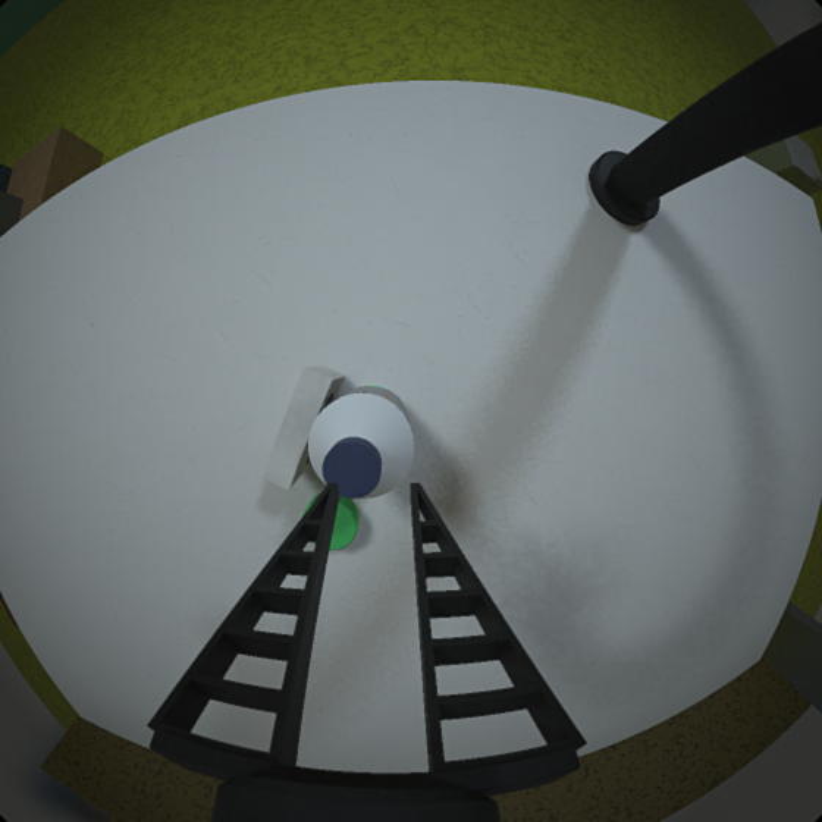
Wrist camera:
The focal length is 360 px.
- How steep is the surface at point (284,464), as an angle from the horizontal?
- roughly 0°
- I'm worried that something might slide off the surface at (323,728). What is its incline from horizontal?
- roughly 0°
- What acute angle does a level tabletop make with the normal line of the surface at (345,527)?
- roughly 90°
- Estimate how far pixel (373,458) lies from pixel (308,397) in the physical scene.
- roughly 10.2 cm
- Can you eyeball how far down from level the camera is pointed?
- roughly 82°
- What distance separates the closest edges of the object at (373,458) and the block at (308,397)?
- roughly 0.4 cm
